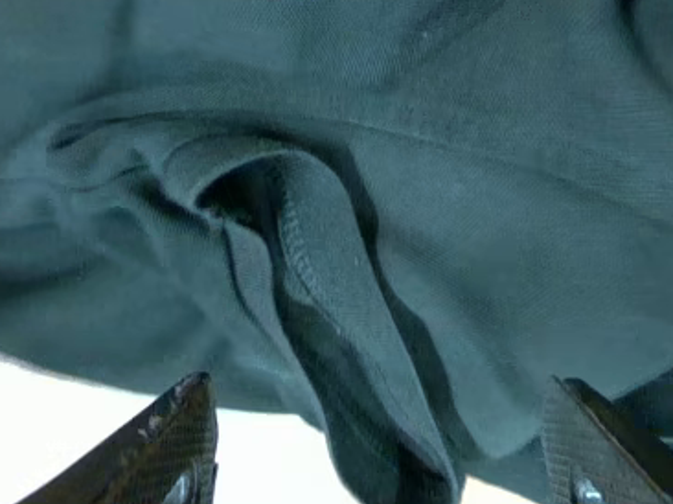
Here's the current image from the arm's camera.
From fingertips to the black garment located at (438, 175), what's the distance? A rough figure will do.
8 cm

